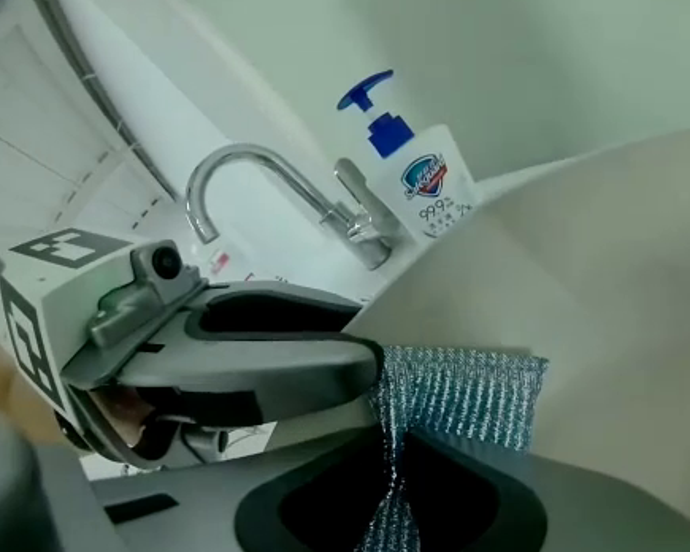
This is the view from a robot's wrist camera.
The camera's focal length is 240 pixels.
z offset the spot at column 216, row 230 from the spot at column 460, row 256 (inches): 6.7
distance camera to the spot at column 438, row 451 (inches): 2.7
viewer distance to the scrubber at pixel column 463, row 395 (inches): 3.6
